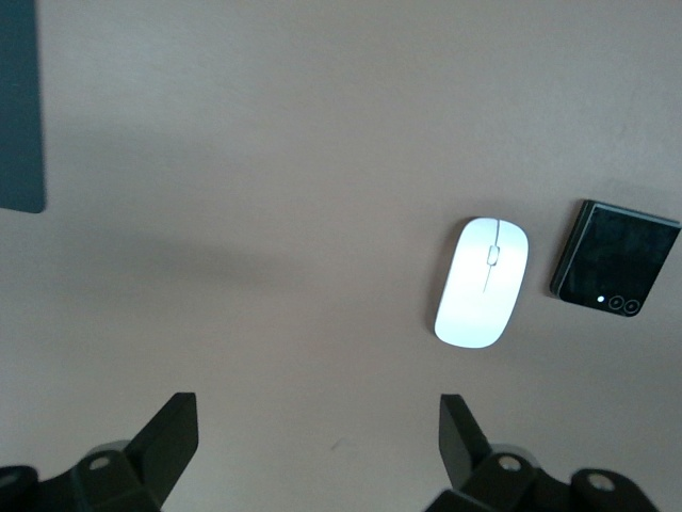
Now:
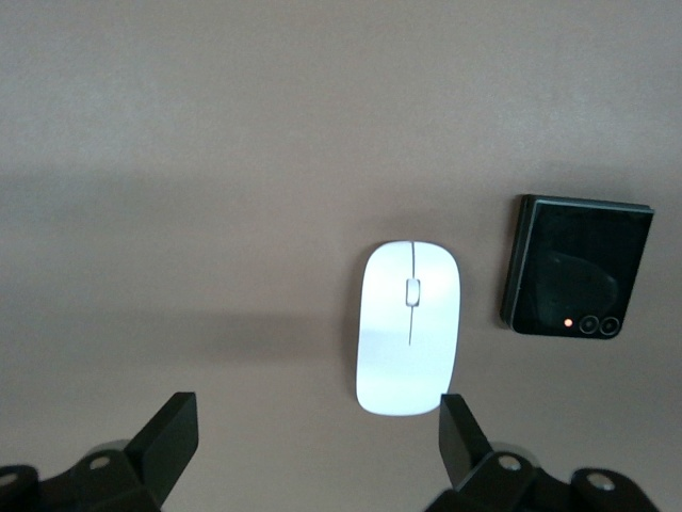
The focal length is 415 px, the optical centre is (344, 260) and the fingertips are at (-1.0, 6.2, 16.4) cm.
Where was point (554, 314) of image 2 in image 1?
[591, 291]
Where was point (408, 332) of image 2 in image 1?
[484, 283]
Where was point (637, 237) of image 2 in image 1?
[665, 244]
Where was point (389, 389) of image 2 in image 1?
[461, 324]
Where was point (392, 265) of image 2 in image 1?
[481, 233]
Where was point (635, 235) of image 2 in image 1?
[664, 242]
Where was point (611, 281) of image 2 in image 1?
[639, 273]
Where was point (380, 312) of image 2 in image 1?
[466, 265]
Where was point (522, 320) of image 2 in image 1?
[566, 291]
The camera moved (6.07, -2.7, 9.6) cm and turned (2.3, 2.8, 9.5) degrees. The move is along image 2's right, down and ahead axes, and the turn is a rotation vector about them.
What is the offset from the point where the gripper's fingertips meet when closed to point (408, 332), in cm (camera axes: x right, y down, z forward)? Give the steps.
In image 1: (484, 283)
Lens distortion: small
Corrected for the turn = (484, 283) rotated by (-2.3, -2.8, -9.5) degrees = (465, 278)
Shift in x = 465 - 408 = 57 px
Pixels from centre = 465 - 344 = 121 px
Depth = (focal length * move right - pixels from centre * move ahead) / shift = (415 * 6.07 - 121 * 9.6) / 57 = (2519.05 - 1161.6) / 57 = 1357.45 / 57 = 23.8 cm
Right of the camera = (x - centre x) * depth / focal length = (408 - 344) * 23.8 / 415 = 3.7 cm
Down from the camera = (y - centre y) * depth / focal length = (332 - 260) * 23.8 / 415 = 4.1 cm
Offset = (right, down, depth) - fingertips = (3.7, 4.1, 23.8) - (-1.0, 6.2, 16.4) = (4.7, -2.1, 7.4) cm
Would closing now pinch that exact spot? no
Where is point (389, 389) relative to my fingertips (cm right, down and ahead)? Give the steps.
In image 1: (461, 324)
Lens distortion: small
Corrected for the turn = (461, 324) rotated by (-2.3, -2.8, -9.5) degrees = (450, 322)
Shift in y = 322 - 389 = -67 px
Pixels from centre = 322 - 260 = 62 px
Depth = (focal length * move down - pixels from centre * move ahead) / shift = (415 * (-2.7) - 62 * 9.6) / (-67) = (-1120.5 - 595.2) / (-67) = -1715.7 / (-67) = 25.6 cm
Right of the camera = (x - centre x) * depth / focal length = (389 - 344) * 25.6 / 415 = 2.8 cm
Down from the camera = (y - centre y) * depth / focal length = (389 - 260) * 25.6 / 415 = 8.0 cm
Offset = (right, down, depth) - fingertips = (2.8, 8.0, 25.6) - (-1.0, 6.2, 16.4) = (3.8, 1.8, 9.2) cm
Would closing now pinch that exact spot? no
